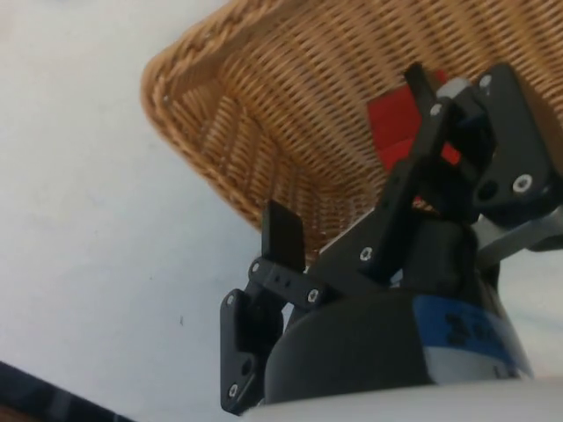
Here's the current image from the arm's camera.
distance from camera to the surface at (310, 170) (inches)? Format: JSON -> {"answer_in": 15.5}
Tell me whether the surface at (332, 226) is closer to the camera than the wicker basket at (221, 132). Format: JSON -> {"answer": false}
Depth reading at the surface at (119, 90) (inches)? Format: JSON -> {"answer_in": 14.4}
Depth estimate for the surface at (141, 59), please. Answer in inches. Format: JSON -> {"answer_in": 13.7}
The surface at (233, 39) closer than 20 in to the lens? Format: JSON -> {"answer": true}
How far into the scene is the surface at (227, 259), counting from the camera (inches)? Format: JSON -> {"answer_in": 19.0}
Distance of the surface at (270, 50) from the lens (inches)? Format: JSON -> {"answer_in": 13.0}
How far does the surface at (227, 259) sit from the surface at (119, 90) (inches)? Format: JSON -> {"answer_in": 7.2}
